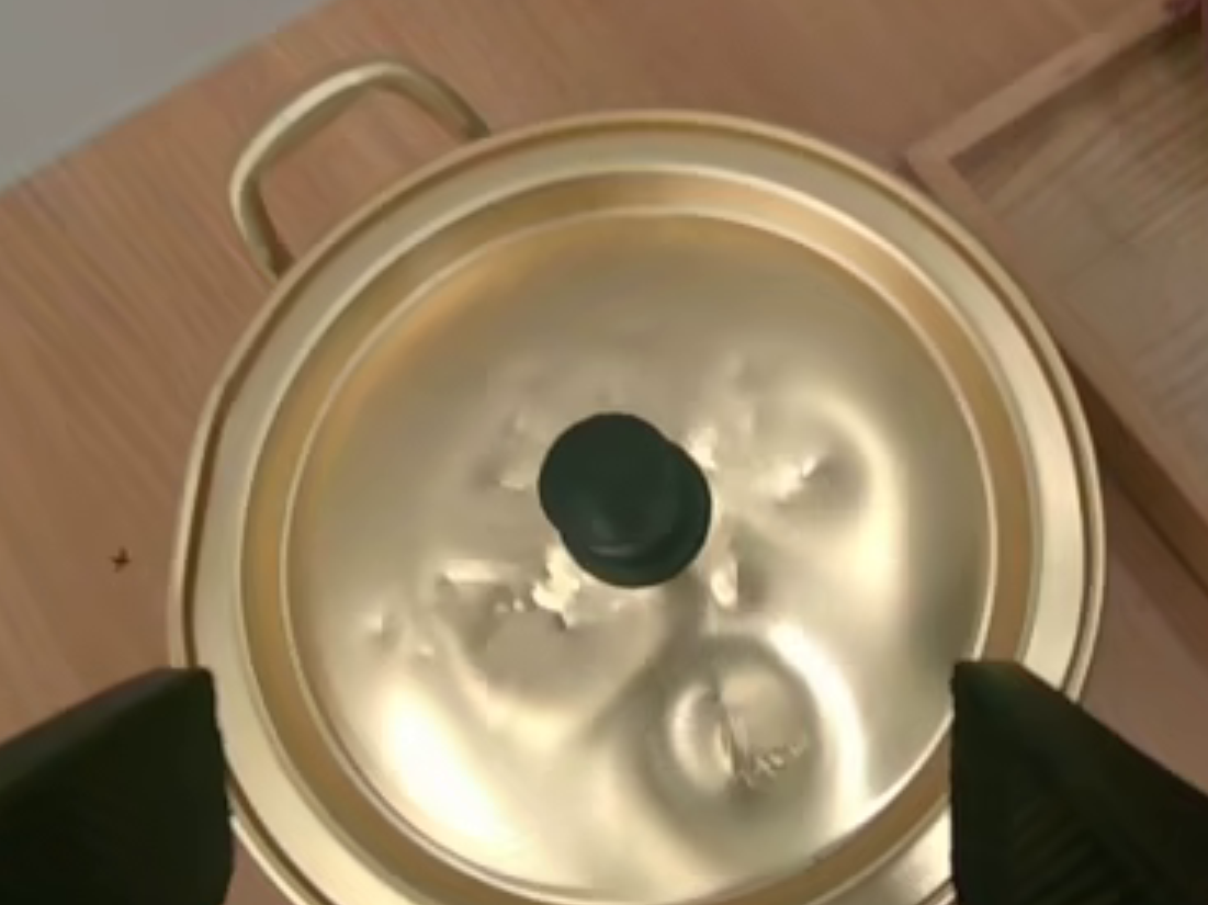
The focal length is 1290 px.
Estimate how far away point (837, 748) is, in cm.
22.0
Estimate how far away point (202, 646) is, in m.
0.230
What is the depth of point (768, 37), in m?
0.351
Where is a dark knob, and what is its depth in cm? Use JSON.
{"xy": [620, 491], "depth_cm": 20.9}
